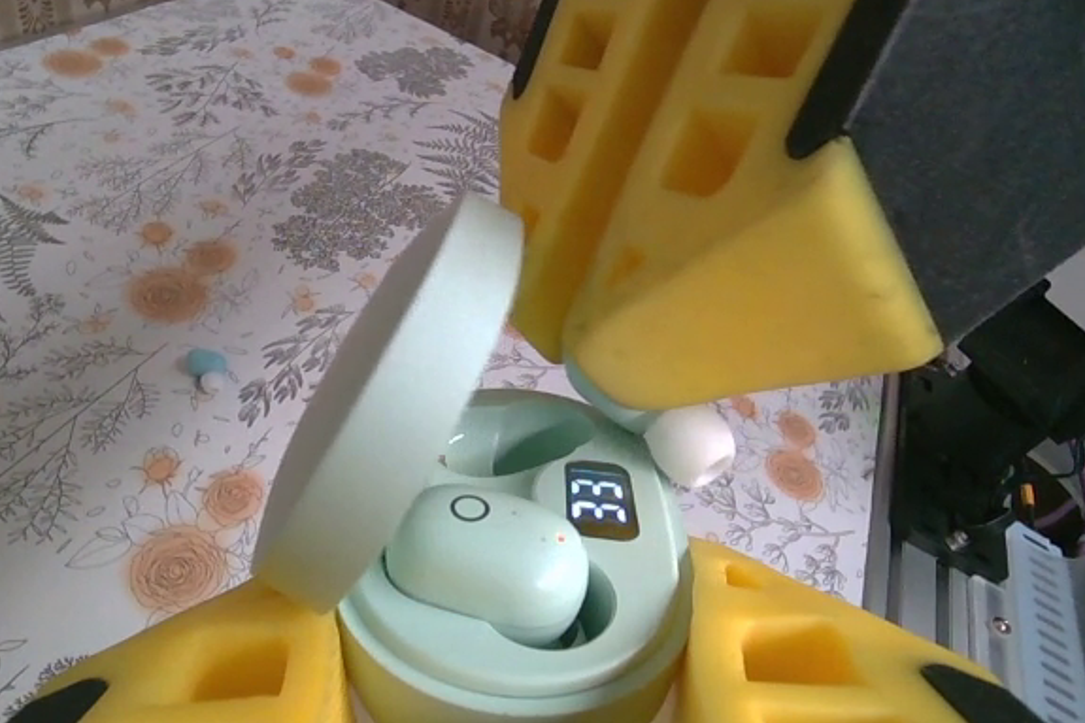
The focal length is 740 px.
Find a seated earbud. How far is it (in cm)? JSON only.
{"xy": [484, 555], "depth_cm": 7.1}
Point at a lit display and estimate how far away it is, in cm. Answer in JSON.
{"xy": [593, 499], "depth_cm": 8.7}
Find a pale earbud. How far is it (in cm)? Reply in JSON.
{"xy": [689, 440], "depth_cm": 9.3}
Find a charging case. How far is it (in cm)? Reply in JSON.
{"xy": [529, 699], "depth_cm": 6.5}
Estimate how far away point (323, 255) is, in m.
0.49
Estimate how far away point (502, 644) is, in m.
0.07
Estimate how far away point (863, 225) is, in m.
0.07
